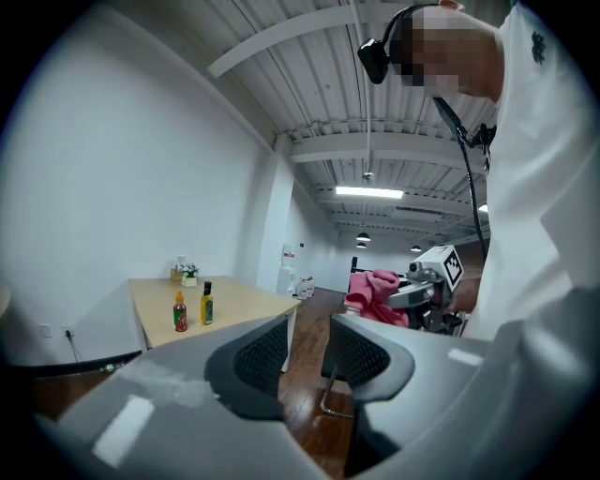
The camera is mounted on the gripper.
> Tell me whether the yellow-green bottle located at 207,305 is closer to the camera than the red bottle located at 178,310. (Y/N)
N
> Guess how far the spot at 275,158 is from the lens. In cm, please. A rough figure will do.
Estimated at 186 centimeters.
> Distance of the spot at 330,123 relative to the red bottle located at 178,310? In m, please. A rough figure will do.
roughly 2.37 meters
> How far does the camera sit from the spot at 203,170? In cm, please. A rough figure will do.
The camera is 112 centimeters from the spot at 203,170.
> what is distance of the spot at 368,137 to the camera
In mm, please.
The spot at 368,137 sits about 1294 millimeters away.
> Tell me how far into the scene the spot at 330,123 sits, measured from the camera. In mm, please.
Looks like 1564 millimeters.
